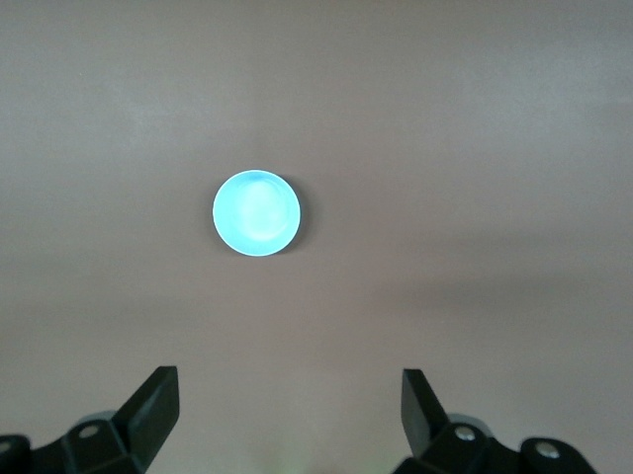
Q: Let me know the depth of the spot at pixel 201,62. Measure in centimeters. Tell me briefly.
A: It's roughly 53 centimetres from the lens.
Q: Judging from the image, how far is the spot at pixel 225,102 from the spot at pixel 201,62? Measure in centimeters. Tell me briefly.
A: ~6 centimetres
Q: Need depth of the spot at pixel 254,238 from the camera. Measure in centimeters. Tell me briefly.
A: Depth: 57 centimetres.
